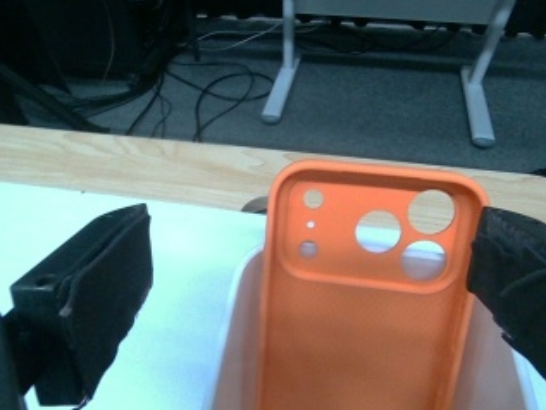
### Relative to point 305,162, how far back does point 174,286 sit? A rough figure will do. Reply in plain English.
Roughly 113 mm farther from the camera.

### Is point 2,74 nearer to the point the photo was taken from than point 192,321?
No

### please estimate depth for point 154,76
A rough figure will do. Reply in plain English.
Point 154,76 sits about 1602 mm away.

### If you measured straight from point 2,74 to point 243,26 with a ruler, what would you get? A rough figure will do. Reply in plain English.
The distance is about 1126 mm.

### Estimate how far from the lens point 271,197 is. A rough figure will do. Reply in plain English.
133 mm from the camera.

